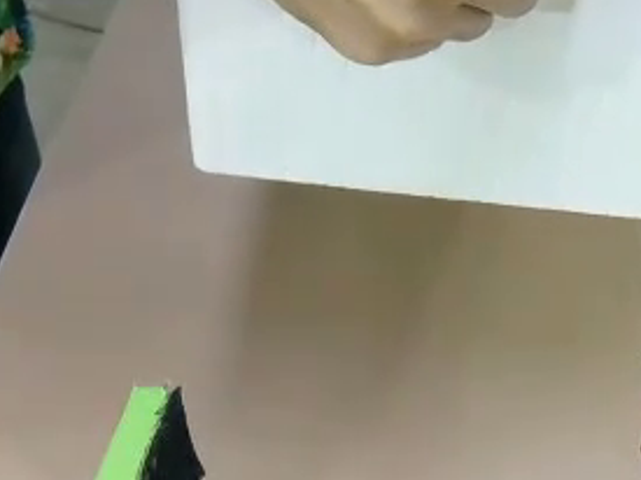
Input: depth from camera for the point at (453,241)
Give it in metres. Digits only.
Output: 0.596
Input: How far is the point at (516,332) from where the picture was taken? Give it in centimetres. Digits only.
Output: 55.6
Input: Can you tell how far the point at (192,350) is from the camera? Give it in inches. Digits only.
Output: 22.4
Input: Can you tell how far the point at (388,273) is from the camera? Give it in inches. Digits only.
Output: 23.1
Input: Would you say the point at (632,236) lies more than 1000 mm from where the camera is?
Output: No.
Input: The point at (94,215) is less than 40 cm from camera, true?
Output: No.
